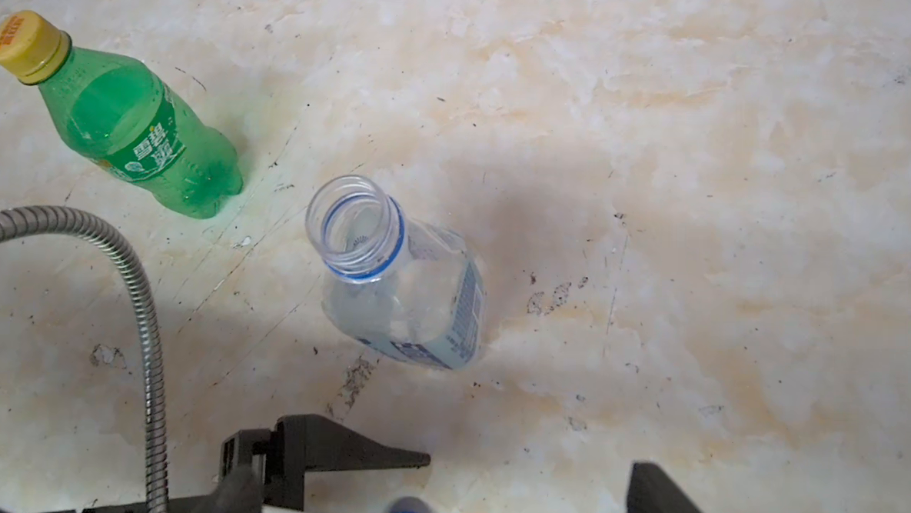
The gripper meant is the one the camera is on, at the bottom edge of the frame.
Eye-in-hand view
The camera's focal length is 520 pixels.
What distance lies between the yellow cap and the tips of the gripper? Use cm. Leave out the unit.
29.0
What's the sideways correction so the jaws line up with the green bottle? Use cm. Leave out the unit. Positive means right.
-18.6
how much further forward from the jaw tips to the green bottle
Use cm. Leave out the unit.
22.1
